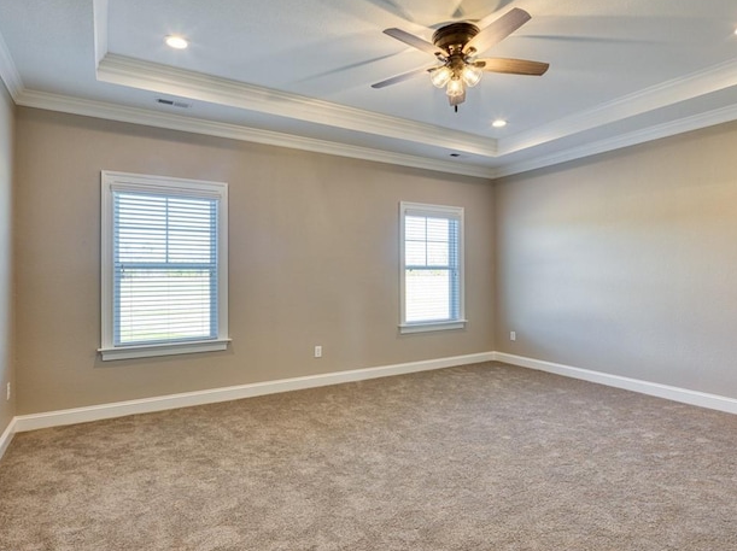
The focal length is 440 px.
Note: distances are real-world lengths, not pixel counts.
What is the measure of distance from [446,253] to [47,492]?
4659mm

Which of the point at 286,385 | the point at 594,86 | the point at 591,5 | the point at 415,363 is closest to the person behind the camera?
the point at 591,5

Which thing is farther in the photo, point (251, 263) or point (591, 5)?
point (251, 263)

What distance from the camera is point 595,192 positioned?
5.03 m

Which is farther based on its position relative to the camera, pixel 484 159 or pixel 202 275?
pixel 484 159

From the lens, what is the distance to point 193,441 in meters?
3.25

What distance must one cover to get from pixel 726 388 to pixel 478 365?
2.56 metres

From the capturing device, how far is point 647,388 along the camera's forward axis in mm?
4531

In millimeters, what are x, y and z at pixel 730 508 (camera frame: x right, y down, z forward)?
(1903, 1225, 2351)

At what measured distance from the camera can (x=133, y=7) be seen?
105 inches

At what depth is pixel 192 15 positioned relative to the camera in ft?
9.00

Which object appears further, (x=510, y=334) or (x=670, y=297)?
(x=510, y=334)

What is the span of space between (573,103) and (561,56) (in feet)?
3.43

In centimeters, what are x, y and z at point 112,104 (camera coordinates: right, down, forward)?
(-217, -145, 372)

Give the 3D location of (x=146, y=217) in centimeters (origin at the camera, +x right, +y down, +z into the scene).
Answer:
(-198, -52, 393)

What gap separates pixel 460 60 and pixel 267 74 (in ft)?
5.29

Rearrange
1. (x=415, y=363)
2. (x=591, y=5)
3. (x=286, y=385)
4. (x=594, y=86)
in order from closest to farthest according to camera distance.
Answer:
1. (x=591, y=5)
2. (x=594, y=86)
3. (x=286, y=385)
4. (x=415, y=363)

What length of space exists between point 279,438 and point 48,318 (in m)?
2.11

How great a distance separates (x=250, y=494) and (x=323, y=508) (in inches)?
17.6

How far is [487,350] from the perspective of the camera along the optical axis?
20.3 feet

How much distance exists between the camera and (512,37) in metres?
3.07

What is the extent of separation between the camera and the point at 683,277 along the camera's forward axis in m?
4.27

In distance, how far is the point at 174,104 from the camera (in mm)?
3750
